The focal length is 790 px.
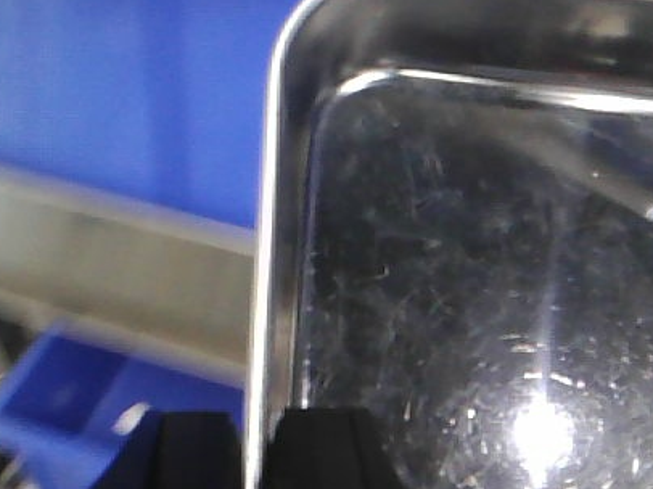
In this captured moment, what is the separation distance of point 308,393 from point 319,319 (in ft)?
0.05

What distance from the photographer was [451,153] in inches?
6.69

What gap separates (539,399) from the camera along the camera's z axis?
15.4 centimetres

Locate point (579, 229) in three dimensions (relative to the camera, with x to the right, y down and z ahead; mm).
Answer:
(53, -3, 175)

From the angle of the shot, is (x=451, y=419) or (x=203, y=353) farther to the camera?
(x=203, y=353)

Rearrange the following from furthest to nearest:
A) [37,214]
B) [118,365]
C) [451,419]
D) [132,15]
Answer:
[118,365] > [37,214] > [132,15] > [451,419]

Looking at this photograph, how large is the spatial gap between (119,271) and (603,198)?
0.28 meters

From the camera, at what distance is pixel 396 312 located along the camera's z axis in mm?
156

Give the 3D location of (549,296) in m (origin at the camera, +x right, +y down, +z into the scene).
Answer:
(0.045, 0.011, 0.168)

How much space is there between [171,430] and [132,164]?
276 mm

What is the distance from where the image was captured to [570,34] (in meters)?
0.18

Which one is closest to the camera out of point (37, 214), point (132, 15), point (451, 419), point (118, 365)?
point (451, 419)

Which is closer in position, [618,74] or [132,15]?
[618,74]

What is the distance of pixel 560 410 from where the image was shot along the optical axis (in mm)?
154

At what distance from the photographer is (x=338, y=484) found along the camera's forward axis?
9.3cm

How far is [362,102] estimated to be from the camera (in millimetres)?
169

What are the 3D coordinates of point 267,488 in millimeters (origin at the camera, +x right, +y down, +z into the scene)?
(-7, 29, 95)

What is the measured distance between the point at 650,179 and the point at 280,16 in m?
0.16

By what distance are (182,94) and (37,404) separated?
23.52 inches

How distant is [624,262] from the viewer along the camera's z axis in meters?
0.17

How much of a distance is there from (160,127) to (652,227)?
22.5 centimetres

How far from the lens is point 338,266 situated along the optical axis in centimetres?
15.7

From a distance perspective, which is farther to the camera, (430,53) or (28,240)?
(28,240)
